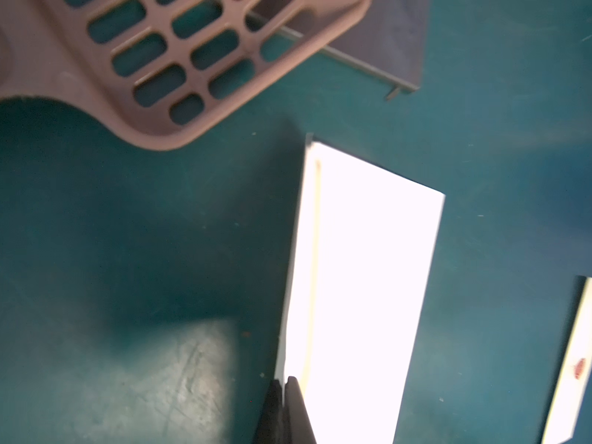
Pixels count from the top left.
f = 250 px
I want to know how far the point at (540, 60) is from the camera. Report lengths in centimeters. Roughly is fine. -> 22 cm
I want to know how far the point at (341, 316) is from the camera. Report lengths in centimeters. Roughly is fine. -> 15 cm
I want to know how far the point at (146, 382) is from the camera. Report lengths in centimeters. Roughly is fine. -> 10 cm
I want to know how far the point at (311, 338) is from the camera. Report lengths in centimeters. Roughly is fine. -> 14 cm
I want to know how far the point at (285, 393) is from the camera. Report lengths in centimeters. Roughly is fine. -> 8 cm
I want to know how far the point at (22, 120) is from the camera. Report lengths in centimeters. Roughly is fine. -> 8 cm
